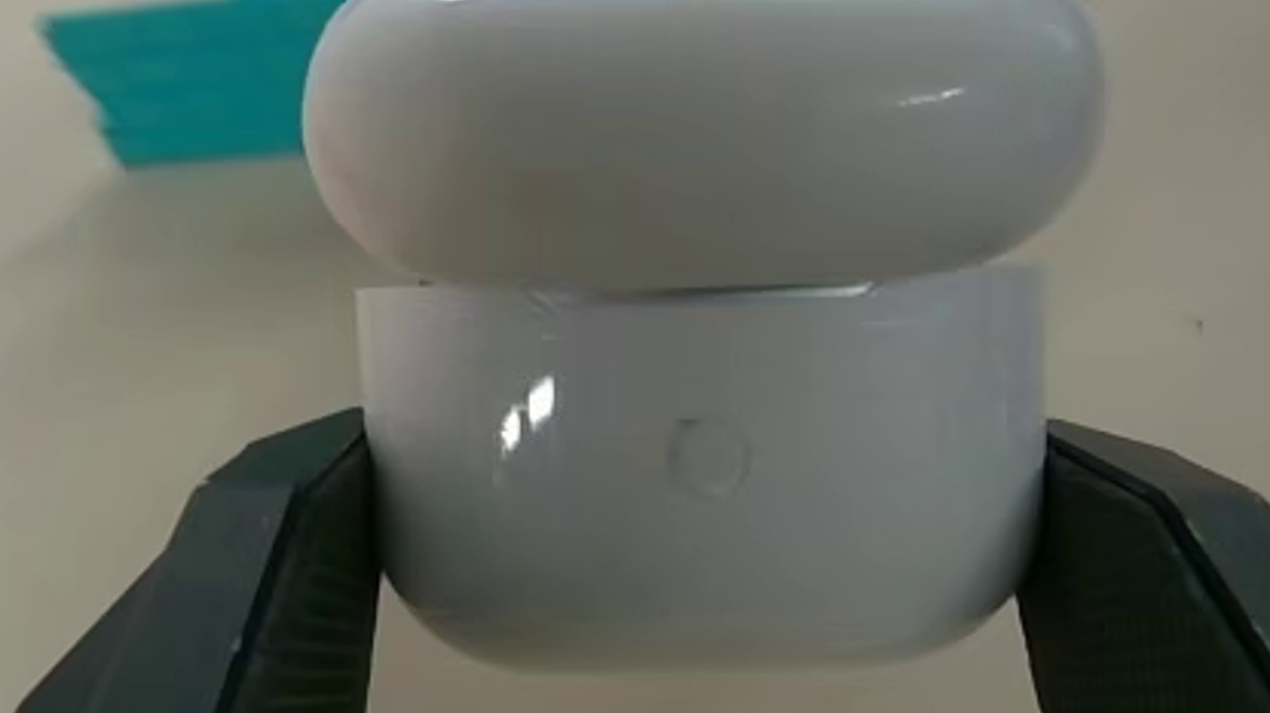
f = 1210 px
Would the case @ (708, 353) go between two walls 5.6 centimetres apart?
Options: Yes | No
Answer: Yes
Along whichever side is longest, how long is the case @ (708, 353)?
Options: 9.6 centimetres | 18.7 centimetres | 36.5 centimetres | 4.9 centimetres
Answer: 4.9 centimetres
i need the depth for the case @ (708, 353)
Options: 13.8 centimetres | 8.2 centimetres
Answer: 8.2 centimetres
